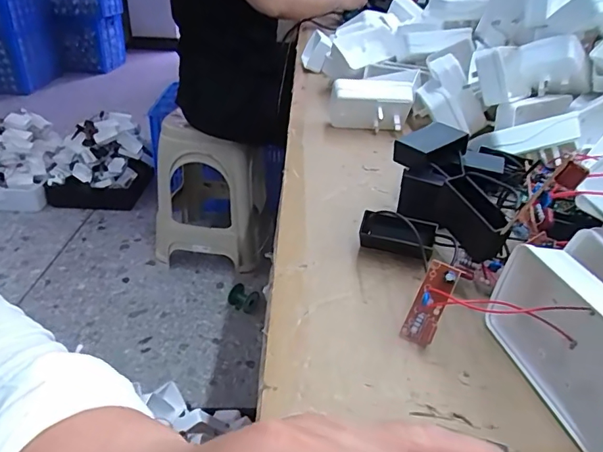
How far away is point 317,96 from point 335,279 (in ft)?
1.43

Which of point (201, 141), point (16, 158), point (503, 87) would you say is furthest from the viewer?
point (16, 158)

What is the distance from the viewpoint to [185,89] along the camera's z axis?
1.53 metres

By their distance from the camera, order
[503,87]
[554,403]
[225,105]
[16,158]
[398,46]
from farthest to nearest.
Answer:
1. [16,158]
2. [225,105]
3. [398,46]
4. [503,87]
5. [554,403]

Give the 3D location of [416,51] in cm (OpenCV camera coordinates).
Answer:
(14.6, -22.2, 60.1)

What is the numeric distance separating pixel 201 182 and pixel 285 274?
1.51 m

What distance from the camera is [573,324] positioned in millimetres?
235

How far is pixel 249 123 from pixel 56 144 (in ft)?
3.40

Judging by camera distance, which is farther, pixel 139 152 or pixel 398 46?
pixel 139 152

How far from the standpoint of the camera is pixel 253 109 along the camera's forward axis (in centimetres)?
149.0

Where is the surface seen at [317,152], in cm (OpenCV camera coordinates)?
(1.6, -7.6, 48.8)

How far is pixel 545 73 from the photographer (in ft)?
1.63

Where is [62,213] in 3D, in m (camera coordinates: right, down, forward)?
(-0.979, -0.052, 1.939)

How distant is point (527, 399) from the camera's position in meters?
0.23

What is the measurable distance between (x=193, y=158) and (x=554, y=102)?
1099 mm

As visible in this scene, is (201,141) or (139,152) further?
(139,152)

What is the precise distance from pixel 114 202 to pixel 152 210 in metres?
0.21

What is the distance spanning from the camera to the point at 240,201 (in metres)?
1.48

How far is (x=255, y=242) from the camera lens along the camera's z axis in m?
1.54

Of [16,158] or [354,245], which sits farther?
[16,158]

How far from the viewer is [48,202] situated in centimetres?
196.8

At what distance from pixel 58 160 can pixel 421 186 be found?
6.531 ft

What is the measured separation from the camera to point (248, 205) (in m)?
1.49
